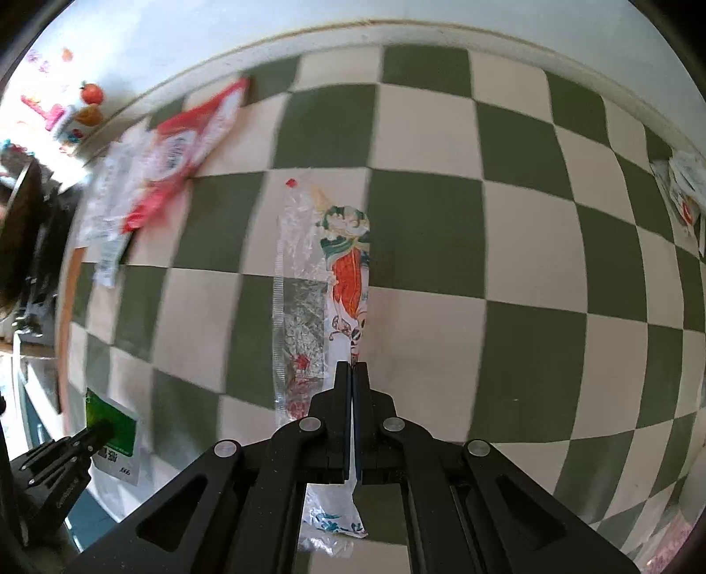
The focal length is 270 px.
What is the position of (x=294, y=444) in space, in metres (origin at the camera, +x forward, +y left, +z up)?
(0.068, 0.016, -0.042)

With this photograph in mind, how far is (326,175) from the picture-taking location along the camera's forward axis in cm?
17.0

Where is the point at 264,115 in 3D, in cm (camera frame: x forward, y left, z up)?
(18.9, 7.6, 16.0)

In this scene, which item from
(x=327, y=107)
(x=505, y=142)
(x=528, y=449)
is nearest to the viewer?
(x=528, y=449)

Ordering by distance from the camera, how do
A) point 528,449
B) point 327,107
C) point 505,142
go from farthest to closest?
point 327,107 → point 505,142 → point 528,449

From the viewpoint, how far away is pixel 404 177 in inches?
6.41

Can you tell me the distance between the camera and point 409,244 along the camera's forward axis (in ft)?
0.513

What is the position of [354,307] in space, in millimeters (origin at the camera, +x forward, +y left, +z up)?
(125, -1, -4)

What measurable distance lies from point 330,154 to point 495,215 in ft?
0.390

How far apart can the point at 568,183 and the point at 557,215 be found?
3.8cm

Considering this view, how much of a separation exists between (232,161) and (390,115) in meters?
0.130

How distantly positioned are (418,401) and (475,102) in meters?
0.230

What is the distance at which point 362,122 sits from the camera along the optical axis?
17.2 cm

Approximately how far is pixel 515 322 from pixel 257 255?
166mm

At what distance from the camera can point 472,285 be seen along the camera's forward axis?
146 mm

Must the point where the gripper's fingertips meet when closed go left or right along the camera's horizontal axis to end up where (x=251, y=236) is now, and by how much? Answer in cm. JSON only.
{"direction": "left", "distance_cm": 6.9}

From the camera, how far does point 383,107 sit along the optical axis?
0.172 m

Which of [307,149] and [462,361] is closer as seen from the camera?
[462,361]

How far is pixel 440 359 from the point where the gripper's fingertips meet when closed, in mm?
51

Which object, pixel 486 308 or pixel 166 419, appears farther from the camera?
pixel 166 419

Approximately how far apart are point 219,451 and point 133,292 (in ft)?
0.683

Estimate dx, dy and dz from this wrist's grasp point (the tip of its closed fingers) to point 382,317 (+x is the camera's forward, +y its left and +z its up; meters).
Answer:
(0.024, -0.016, 0.026)

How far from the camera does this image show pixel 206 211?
0.183m

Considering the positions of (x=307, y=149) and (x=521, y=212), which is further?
(x=307, y=149)

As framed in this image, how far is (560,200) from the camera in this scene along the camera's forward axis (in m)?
0.144

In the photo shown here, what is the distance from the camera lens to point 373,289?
0.157 metres

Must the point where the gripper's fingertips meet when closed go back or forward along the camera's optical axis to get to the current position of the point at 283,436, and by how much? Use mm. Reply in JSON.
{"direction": "back", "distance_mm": 58}
